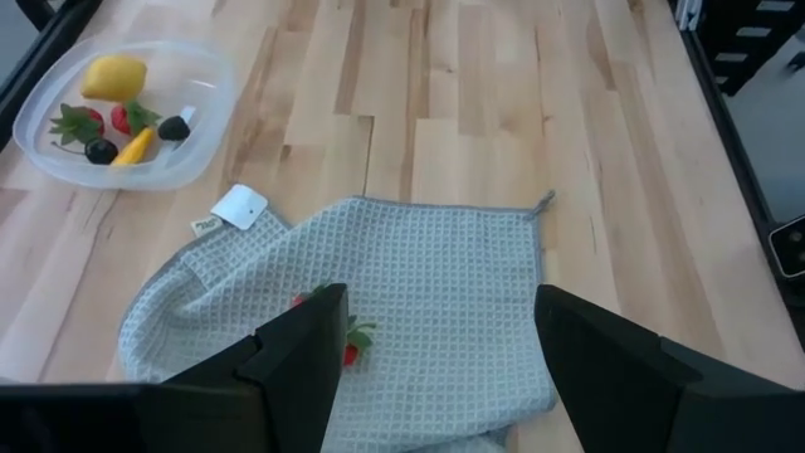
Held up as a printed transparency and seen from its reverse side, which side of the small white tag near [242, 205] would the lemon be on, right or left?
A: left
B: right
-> B
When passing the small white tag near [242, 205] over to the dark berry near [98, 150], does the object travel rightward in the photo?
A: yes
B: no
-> B
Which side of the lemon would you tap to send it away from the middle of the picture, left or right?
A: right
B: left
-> A
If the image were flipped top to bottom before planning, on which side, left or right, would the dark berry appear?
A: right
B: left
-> B
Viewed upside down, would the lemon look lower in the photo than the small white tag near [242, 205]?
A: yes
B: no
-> A
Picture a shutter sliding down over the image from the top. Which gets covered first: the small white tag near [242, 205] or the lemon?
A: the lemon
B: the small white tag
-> A
